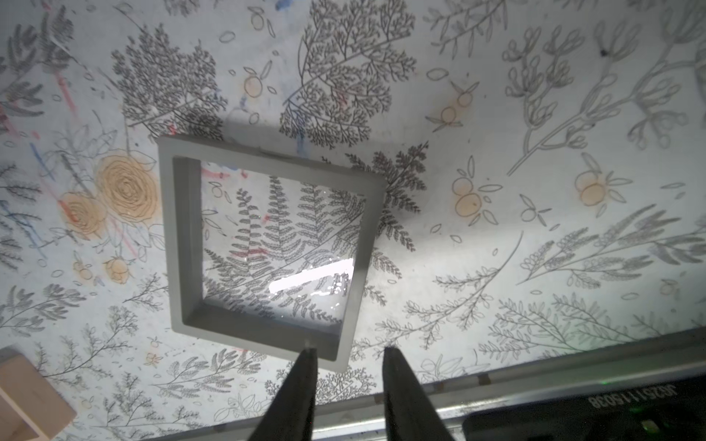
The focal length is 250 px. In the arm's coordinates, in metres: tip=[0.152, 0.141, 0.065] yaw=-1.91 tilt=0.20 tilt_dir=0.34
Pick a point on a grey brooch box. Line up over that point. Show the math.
Grey brooch box: pixel (202, 320)
Spot straight below the gripper: (361, 294)
Error right in the image ≈ -0.098 m
Error up in the image ≈ -0.025 m
Image right, in the arm's axes = (cos(yaw), sin(yaw)) = (cos(-1.91), sin(-1.91)) = (-0.333, -0.943)
Image up, in the arm's axes = (-sin(yaw), cos(yaw)) = (0.943, -0.333)
Move = error right · image right + error up · image up = -0.098 · (-0.333, -0.943) + (-0.025) · (0.943, -0.333) = (0.009, 0.101) m
Goal = tip + move = (0.152, 0.141) + (0.009, 0.101) = (0.161, 0.242) m
Length of the move = √(0.009² + 0.101²) = 0.101 m
Lined up already (within 0.02 m)? 0.101 ≥ 0.02, so no
